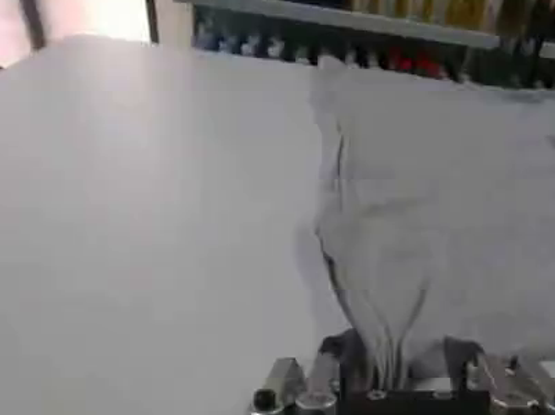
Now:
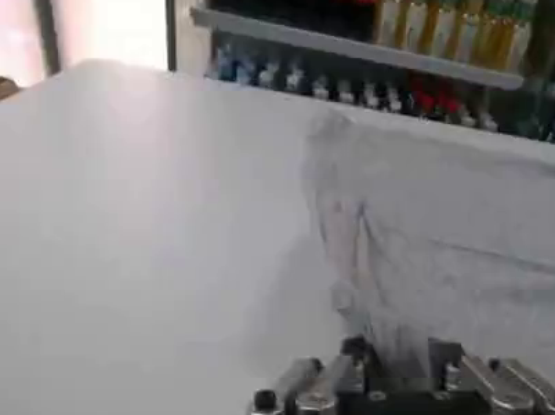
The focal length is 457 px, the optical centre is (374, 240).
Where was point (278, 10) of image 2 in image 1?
out of view
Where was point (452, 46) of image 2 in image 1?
[427, 8]
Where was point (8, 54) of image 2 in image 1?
out of view
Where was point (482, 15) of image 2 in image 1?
out of view
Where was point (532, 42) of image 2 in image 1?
out of view
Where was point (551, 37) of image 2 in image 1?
out of view
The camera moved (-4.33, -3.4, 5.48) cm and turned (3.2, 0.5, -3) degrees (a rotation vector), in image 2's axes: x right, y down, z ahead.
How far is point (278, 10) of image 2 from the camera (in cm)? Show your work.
In image 1: out of view, so can't triangulate
Estimated depth ≈ 111.6 cm
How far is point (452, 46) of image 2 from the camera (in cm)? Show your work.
In image 1: (427, 8)
Lens distortion: small
Corrected for the turn = (427, 8) rotated by (-3.2, -0.5, 3) degrees = (433, 42)
Parallax in x = 433 - 452 = -19 px
Pixels from centre = 433 - 374 = 59 px
Depth = (focal length × move right - pixels from centre × move ahead) / parallax = (457 × (-4.33) - 59 × 5.48) / (-19) = (-1978.81 - 323.32) / (-19) = -2302.13 / (-19) = 121.2 cm
